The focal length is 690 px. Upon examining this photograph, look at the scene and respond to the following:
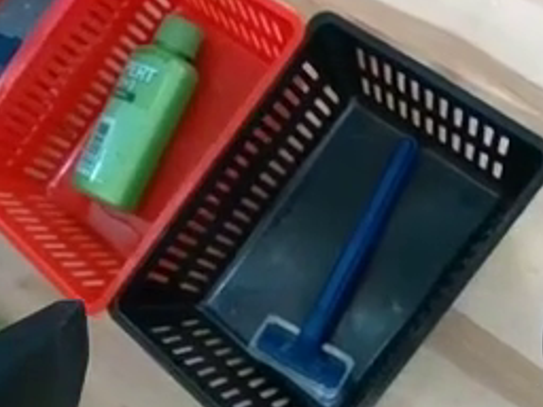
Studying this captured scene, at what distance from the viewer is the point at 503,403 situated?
28.2 cm

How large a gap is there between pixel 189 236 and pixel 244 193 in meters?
0.03

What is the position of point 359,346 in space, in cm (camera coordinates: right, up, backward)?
(3.8, -6.2, -30.0)

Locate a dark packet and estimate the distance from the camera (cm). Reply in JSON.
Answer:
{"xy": [9, 20], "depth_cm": 38.2}

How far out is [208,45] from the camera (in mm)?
360

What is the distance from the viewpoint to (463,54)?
31.8 cm

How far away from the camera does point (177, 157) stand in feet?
1.15

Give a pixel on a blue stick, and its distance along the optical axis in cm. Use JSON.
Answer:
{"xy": [361, 251], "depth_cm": 30.0}

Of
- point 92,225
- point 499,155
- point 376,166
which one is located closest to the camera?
point 499,155

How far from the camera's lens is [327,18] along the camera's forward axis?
28.2 centimetres

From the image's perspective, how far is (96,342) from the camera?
13.72 inches

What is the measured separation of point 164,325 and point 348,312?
8.1 centimetres

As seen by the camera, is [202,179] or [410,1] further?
[410,1]

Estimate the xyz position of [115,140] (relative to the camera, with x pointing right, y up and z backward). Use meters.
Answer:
(-0.075, 0.030, -0.334)

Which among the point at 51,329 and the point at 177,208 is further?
the point at 177,208

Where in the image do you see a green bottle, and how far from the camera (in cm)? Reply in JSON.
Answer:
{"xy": [130, 107], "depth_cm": 33.5}

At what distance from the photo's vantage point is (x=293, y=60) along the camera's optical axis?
0.930ft

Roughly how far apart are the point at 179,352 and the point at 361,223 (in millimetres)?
95

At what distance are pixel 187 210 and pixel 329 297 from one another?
7.1 cm

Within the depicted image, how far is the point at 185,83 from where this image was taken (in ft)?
1.11
